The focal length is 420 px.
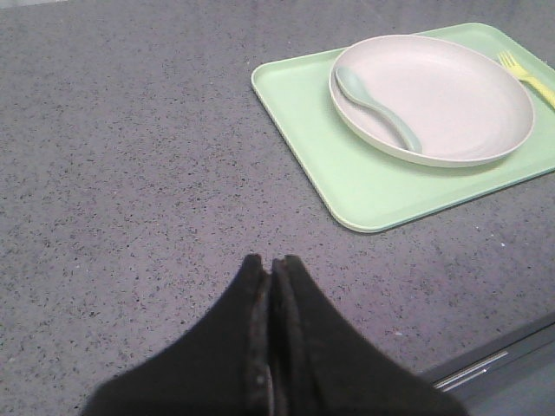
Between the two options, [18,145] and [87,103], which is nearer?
[18,145]

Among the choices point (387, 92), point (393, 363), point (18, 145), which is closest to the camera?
point (393, 363)

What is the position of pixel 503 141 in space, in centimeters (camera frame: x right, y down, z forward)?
(23.9, -5.0, 45.5)

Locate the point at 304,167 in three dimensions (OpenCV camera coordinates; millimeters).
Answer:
(26, -21, 417)

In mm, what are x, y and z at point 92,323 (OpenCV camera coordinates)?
(-137, 99, 316)

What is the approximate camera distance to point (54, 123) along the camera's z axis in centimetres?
45.4

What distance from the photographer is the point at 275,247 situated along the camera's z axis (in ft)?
1.203

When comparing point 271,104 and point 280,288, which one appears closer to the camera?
point 280,288

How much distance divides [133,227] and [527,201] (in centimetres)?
37.1

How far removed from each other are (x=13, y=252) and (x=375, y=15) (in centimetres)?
56.4

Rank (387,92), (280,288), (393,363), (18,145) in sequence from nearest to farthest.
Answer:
(393,363)
(280,288)
(18,145)
(387,92)

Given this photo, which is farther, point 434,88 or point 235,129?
point 434,88

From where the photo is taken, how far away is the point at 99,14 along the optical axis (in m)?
0.605

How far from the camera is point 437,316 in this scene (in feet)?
1.091

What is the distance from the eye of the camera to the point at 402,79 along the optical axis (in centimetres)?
53.1

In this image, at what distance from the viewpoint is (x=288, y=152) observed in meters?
0.443

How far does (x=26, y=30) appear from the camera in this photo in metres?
0.569

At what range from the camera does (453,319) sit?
33.2 cm

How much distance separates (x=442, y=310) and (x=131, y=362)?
0.774 ft

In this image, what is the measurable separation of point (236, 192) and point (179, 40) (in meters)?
0.281

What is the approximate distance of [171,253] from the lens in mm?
358

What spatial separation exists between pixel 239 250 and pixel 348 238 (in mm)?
96

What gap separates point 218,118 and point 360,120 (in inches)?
6.21
